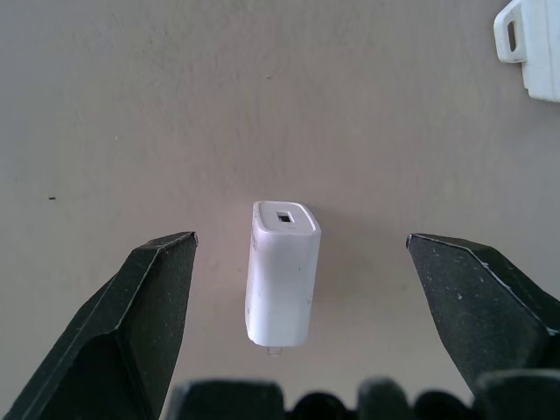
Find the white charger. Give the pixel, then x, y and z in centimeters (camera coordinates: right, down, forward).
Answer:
(283, 273), at (0.3, 2.3, 12.3)

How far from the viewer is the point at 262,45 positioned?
5.10 inches

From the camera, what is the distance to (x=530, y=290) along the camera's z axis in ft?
0.214

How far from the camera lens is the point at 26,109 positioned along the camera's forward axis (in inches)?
4.96

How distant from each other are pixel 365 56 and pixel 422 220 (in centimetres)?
8.2

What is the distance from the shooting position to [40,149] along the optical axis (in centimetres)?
13.1

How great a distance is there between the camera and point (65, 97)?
0.414 ft

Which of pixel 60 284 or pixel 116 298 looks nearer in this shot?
pixel 116 298

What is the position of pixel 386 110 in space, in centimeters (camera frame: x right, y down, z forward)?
(4.8, -4.2, 14.8)

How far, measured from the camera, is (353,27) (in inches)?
5.24

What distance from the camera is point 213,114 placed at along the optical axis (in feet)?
0.443

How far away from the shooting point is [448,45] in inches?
5.60

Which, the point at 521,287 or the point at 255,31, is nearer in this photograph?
the point at 521,287

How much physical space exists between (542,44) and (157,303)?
16.2 centimetres

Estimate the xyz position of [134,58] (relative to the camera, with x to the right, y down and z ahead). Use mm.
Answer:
(-51, -55, 125)

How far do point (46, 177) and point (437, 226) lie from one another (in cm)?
17.7
